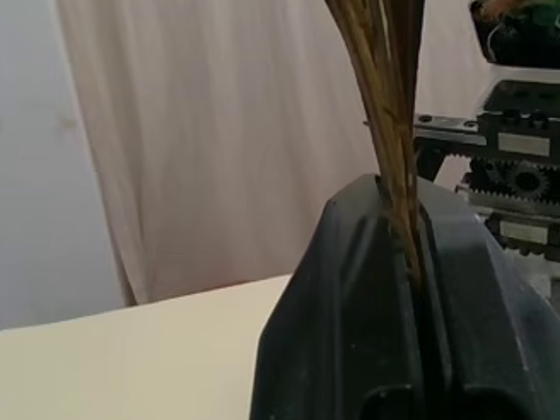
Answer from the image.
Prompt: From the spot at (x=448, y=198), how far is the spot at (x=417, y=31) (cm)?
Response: I'd say 2.0 centimetres.

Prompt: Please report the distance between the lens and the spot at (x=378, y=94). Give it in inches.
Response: Roughly 2.9 inches from the viewpoint.

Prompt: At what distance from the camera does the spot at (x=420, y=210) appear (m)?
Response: Somewhere near 0.078 metres.

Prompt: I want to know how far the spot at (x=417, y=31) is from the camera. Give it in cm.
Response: About 7.6 centimetres from the camera.

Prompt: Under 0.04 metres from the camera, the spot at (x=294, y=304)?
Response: No.

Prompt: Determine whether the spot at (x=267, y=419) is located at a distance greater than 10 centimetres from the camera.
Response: No.

